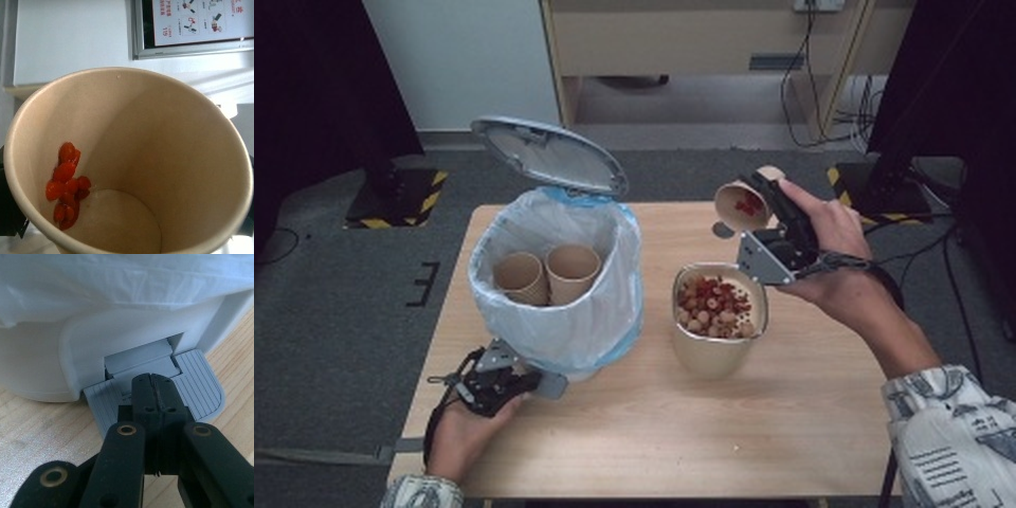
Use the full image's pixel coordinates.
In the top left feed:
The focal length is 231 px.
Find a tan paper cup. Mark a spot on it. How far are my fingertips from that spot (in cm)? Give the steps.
Where the fingertips would meet: at (112, 140), depth ≈ 11.2 cm
Tan paper cup: at (129, 159), depth ≈ 14.1 cm
Forward = object depth - fingertip depth = 14.1 - 11.2 = 2.9 cm
Right of the fingertips ≈ 1.3 cm
Down from the fingertips ≈ 1.3 cm
Distance = √(forward² + right² + down²) = √(2.9² + 1.3² + 1.3²) = 3.4 cm
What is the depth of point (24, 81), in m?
1.612
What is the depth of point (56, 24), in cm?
160.0
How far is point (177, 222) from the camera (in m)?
0.100
